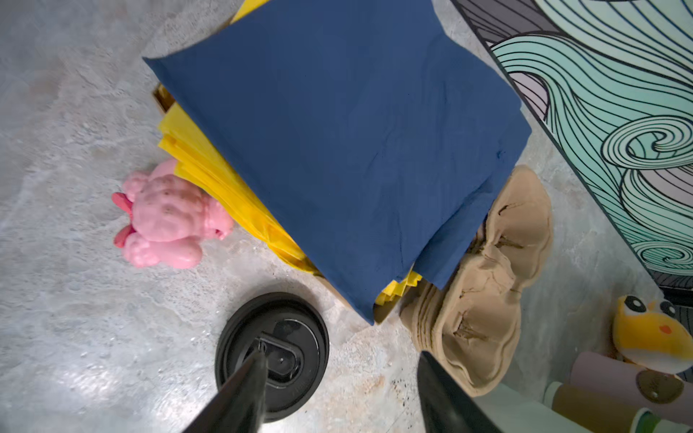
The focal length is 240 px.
Input: How far off is the sheets at (209, 172) from the hand's fingertips (millimetres)? Leave out the unit.
Output: 111
Input: Give the two-axis move, ignoring depth, that centers the gripper on the cloth at (338, 150). [millimetres] Leave out the unit. Count left and up as positive.
Output: (+0, +51)
Input: Work out how far the gripper fingertips are from the carriers at (495, 280). [millimetres] Leave out the unit.
Output: 207
Input: Tool tip moves 50 mm along its heading. Still short of the cloth at (338, 150) afterwards?
Output: Yes
